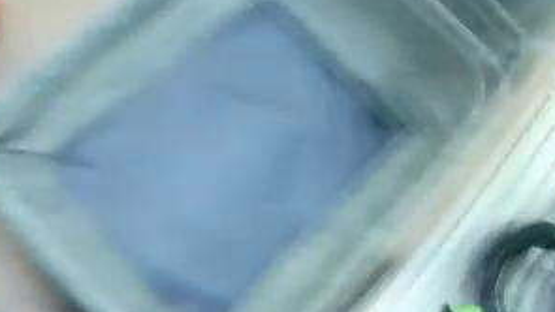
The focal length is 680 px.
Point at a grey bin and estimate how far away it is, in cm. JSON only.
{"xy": [209, 168], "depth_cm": 48.1}
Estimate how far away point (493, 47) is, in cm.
50.4
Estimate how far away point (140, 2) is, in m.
0.423
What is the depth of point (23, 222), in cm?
36.0
